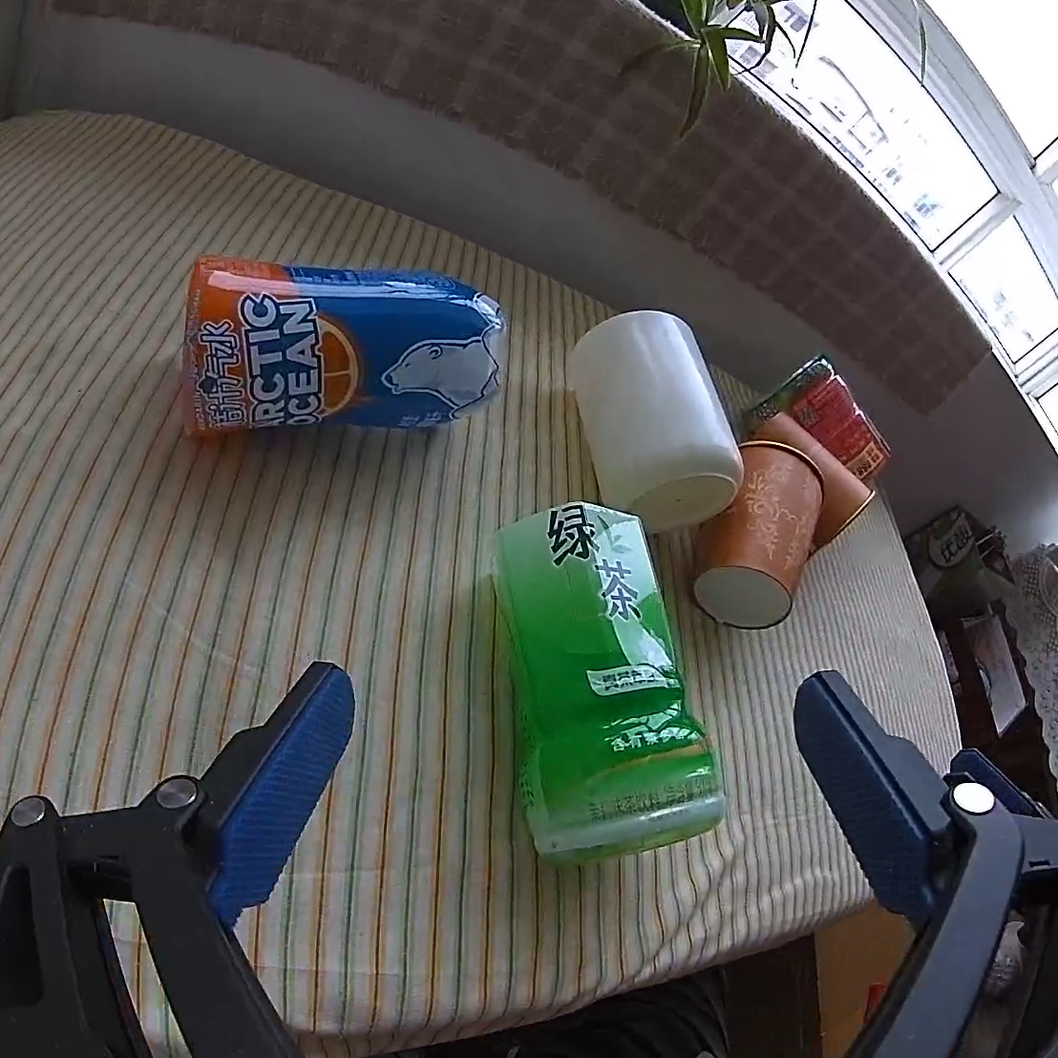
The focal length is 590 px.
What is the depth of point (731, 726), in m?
0.276
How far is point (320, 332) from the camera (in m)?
0.180
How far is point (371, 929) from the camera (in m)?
0.142
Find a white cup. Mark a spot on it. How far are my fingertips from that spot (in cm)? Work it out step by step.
Where the fingertips would meet: pixel (566, 666), depth ≈ 13.1 cm
White cup: pixel (653, 418), depth ≈ 26.6 cm
Ahead = object depth − fingertip depth = 26.6 − 13.1 = 13.5 cm
Right of the fingertips ≈ 4.0 cm
Down from the fingertips ≈ -7.8 cm
Straight-line distance = √(ahead² + right² + down²) = √(13.5² + 4.0² + (-7.8)²) = 16.1 cm
